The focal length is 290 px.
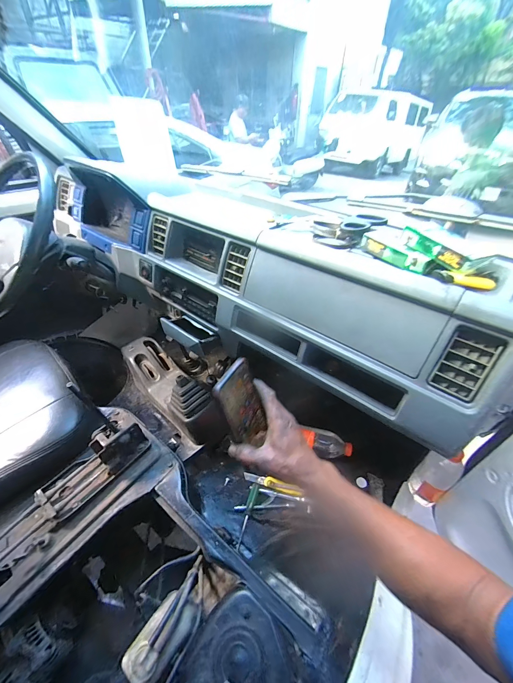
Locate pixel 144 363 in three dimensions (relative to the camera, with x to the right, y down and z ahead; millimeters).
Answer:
(-405, 78, 1035)

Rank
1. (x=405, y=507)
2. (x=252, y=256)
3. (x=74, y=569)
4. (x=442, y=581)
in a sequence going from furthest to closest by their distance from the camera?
(x=405, y=507), (x=74, y=569), (x=252, y=256), (x=442, y=581)

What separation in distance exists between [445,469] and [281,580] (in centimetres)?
45.5

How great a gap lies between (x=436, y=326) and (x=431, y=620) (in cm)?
34.0

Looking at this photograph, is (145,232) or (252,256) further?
(145,232)

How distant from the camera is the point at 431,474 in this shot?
0.70 metres

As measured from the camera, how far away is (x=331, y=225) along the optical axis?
482 mm

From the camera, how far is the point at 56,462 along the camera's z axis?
2.334 ft

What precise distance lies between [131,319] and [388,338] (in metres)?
1.08

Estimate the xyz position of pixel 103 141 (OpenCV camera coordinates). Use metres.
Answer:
(-0.462, -0.604, 0.864)

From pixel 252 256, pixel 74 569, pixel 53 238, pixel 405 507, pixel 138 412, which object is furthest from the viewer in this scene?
pixel 138 412

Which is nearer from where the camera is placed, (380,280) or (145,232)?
(380,280)

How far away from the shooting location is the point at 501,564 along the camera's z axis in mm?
578

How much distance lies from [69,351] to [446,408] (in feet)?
3.59

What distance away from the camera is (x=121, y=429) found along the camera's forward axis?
2.088ft

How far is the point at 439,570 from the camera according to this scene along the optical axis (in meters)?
0.33

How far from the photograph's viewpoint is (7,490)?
2.054 feet

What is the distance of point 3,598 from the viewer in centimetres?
49.8

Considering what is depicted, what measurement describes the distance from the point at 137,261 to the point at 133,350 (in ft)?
1.57

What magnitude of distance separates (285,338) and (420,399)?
8.45 inches

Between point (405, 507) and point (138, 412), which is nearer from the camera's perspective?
point (405, 507)

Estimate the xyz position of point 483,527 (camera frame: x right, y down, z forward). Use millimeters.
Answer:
(491, 403, 620)

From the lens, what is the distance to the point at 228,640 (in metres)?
0.46
